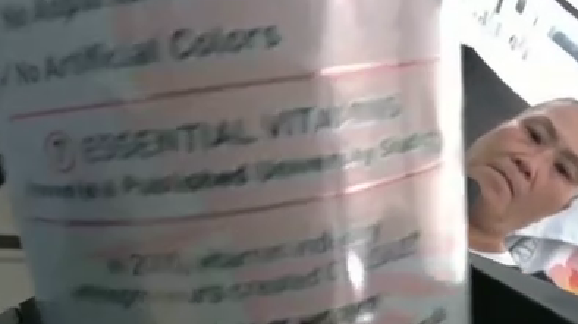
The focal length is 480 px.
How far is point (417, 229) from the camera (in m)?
0.066
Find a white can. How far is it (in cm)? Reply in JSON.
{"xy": [222, 59], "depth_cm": 5.5}
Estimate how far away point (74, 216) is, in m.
0.060
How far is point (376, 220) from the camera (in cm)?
6.3
